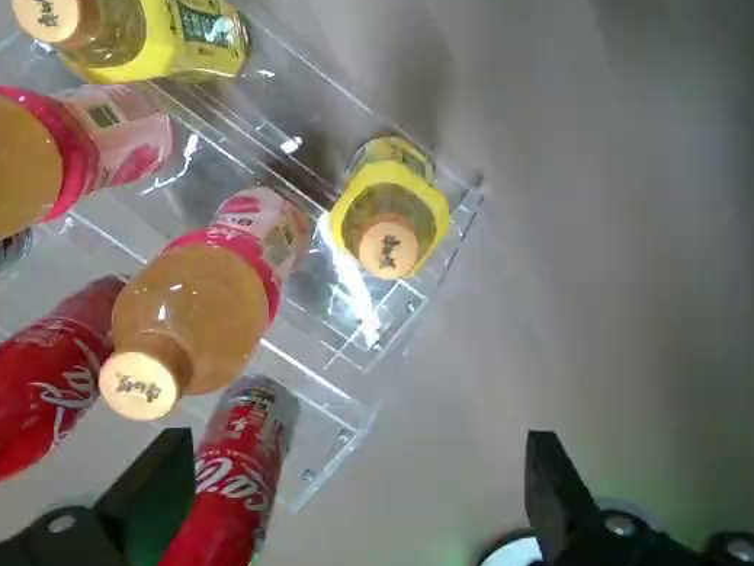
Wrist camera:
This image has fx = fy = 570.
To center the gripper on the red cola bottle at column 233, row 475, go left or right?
Left.
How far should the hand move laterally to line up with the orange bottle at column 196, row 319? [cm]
Left 7.5 cm.
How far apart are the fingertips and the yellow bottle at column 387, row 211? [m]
0.141 m.
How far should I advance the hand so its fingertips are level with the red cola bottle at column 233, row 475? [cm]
11.0 cm.
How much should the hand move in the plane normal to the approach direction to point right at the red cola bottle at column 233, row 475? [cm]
Left 7.2 cm, then down 7.2 cm.
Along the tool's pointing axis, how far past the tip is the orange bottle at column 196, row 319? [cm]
8.0 cm.
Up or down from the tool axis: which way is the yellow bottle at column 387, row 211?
Up.
